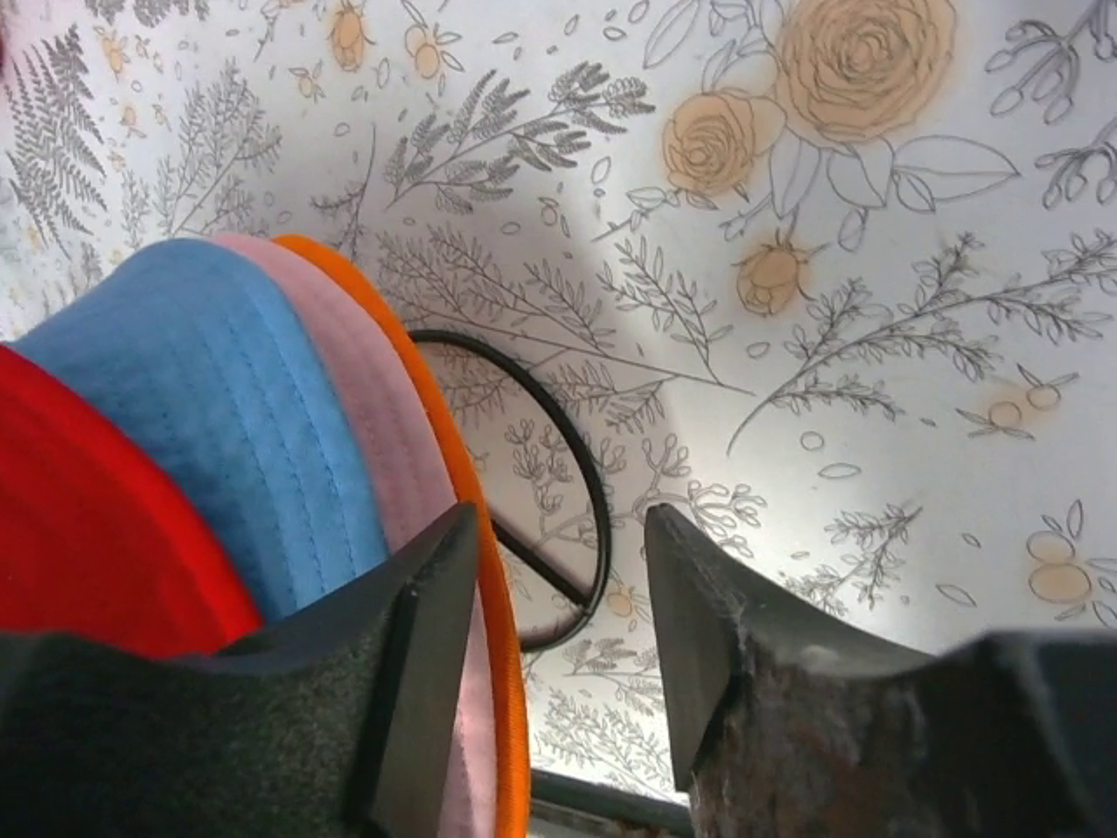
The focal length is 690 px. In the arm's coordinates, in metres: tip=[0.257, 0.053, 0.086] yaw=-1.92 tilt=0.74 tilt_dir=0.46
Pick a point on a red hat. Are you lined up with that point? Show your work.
Red hat: pixel (110, 559)
Where the gripper would land if lowered vertically: (708, 405)
Error right in the picture ≈ -0.045 m
Error up in the picture ≈ 0.009 m, ignoring height (the point only appears below the landing spot because of the viewpoint)
Picture right, in the arm's axes = (cos(yaw), sin(yaw)) = (cos(-1.92), sin(-1.92)) = (-0.342, -0.940)
Picture up, in the arm's axes = (-sin(yaw), cos(yaw)) = (0.940, -0.342)
Move = error right * picture right + error up * picture up = -0.045 * (-0.342, -0.940) + 0.009 * (0.940, -0.342) = (0.024, 0.039) m
New position = tip + move = (0.257, 0.053) + (0.024, 0.039) = (0.281, 0.092) m
Distance to move = sqrt(0.024^2 + 0.039^2) = 0.046 m
Lined up (within 0.02 m)? 0.046 >= 0.02, so no
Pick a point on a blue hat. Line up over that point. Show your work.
Blue hat: pixel (187, 348)
Where the gripper would land if lowered vertically: (708, 405)
Error right in the picture ≈ -0.059 m
Error up in the picture ≈ 0.038 m
Picture right, in the arm's axes = (cos(yaw), sin(yaw)) = (cos(-1.92), sin(-1.92)) = (-0.342, -0.940)
Picture up, in the arm's axes = (-sin(yaw), cos(yaw)) = (0.940, -0.342)
Move = error right * picture right + error up * picture up = -0.059 * (-0.342, -0.940) + 0.038 * (0.940, -0.342) = (0.056, 0.042) m
New position = tip + move = (0.257, 0.053) + (0.056, 0.042) = (0.313, 0.095) m
Distance to move = sqrt(0.056^2 + 0.042^2) = 0.070 m
Lined up already (within 0.02 m)? 0.070 >= 0.02, so no
